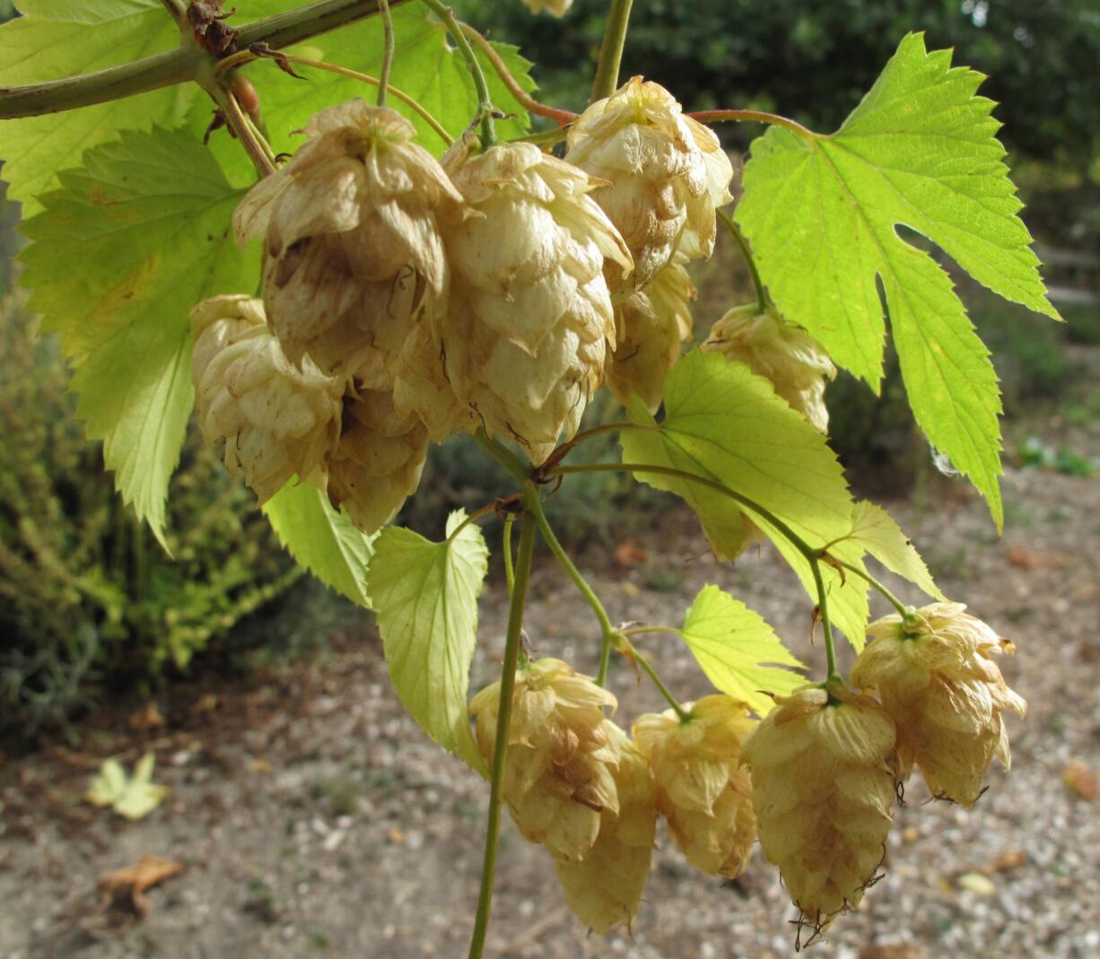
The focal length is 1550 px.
* **closer to viewer the yellow-green leaf located at (430, 624) vs the pale yellow hop cone located at (527, 292):** pale yellow hop cone
* **the green stem located at (745, 502) camera distance (centimeters):** 28
